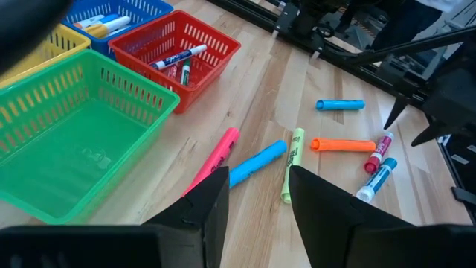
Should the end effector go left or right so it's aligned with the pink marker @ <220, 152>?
left
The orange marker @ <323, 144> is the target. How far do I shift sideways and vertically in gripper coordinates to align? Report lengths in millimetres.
right: 111 millimetres and down: 76 millimetres
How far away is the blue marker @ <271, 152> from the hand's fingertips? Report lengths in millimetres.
196 millimetres
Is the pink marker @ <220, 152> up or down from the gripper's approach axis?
down
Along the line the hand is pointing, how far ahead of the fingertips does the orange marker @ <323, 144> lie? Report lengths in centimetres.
23 centimetres
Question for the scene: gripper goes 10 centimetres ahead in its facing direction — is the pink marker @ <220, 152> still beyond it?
yep
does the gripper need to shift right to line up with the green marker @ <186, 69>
nope
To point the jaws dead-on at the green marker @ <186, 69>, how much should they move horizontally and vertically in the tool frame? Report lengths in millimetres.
left: 89 millimetres and up: 27 millimetres
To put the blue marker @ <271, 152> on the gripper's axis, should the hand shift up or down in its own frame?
down
